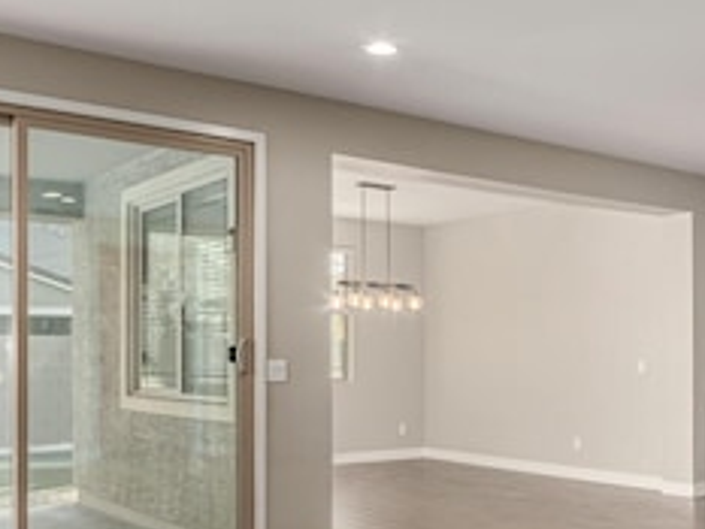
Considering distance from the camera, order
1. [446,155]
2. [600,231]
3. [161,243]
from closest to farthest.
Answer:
[161,243] < [446,155] < [600,231]

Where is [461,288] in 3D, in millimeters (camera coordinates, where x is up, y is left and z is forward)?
(-298, -1306, 11057)

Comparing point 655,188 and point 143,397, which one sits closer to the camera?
point 143,397

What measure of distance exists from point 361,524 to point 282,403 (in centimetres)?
171

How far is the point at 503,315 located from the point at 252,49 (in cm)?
616

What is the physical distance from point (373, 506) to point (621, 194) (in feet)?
10.4

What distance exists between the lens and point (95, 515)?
4942mm

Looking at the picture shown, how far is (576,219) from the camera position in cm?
956

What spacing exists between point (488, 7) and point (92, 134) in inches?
84.6

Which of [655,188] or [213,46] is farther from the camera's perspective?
[655,188]

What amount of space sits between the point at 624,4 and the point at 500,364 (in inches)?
261

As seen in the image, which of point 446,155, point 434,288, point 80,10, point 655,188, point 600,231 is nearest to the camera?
point 80,10

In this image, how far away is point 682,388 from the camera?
7.88 m

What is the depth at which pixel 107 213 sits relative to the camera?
16.8 feet

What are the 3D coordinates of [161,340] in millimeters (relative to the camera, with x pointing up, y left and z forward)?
(-419, 1006, 5231)

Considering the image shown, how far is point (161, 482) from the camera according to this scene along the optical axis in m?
5.13

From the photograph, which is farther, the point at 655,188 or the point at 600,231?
the point at 600,231

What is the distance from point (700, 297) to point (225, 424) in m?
4.47

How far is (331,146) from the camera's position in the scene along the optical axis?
5.81m

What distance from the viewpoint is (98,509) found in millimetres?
4954

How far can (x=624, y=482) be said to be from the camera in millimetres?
8652

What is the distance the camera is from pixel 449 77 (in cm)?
530

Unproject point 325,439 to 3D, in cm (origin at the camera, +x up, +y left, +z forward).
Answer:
(-105, 15, 562)
